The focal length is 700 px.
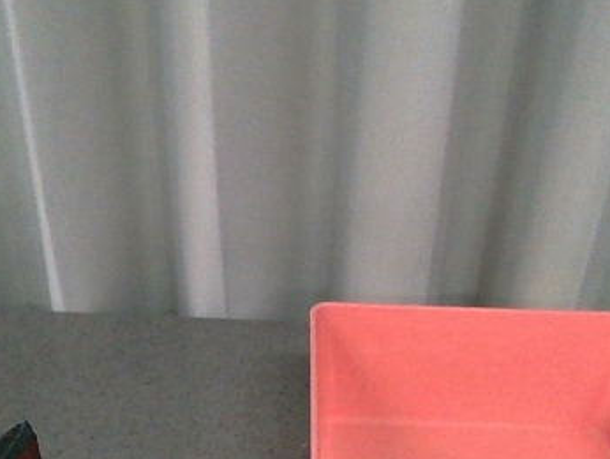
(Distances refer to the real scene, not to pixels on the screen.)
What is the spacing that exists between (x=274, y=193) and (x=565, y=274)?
0.278 metres

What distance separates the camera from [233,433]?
524mm

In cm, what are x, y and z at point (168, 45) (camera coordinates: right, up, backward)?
(-11.3, 15.0, -58.3)

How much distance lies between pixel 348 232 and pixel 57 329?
289 mm

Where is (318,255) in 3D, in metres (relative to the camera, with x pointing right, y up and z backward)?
(0.012, -0.025, -0.674)

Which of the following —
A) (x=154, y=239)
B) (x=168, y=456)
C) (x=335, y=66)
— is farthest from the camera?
(x=154, y=239)

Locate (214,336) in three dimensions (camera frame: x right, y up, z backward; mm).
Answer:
(-85, -100, -648)

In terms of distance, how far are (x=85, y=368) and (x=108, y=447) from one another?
0.107 meters

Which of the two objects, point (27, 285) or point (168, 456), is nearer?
point (168, 456)

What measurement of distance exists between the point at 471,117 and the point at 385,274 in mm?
162

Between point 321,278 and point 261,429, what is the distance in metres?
0.195

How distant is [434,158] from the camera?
61.2 centimetres

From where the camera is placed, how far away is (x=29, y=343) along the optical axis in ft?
2.045

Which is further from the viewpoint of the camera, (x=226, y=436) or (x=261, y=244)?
(x=261, y=244)

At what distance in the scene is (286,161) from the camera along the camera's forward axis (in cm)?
62.8

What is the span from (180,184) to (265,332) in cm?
15.8

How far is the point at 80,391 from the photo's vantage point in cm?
56.5

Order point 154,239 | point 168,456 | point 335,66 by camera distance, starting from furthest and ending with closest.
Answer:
point 154,239
point 335,66
point 168,456

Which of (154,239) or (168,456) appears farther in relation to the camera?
(154,239)

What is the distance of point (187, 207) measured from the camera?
2.087 ft

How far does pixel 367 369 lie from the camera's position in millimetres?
531

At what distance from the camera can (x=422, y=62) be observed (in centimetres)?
57.7

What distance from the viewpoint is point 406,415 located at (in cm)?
54.5
